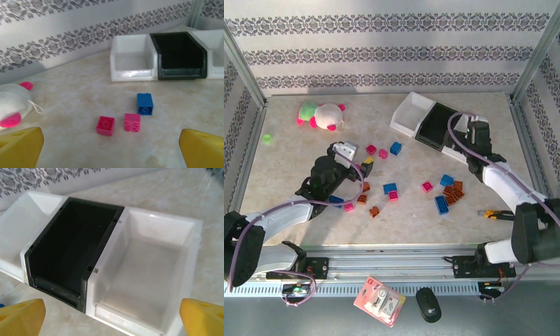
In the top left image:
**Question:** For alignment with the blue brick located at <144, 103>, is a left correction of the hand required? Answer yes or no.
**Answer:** No.

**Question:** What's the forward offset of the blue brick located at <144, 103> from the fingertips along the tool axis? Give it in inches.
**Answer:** 7

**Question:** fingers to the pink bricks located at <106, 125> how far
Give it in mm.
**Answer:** 190

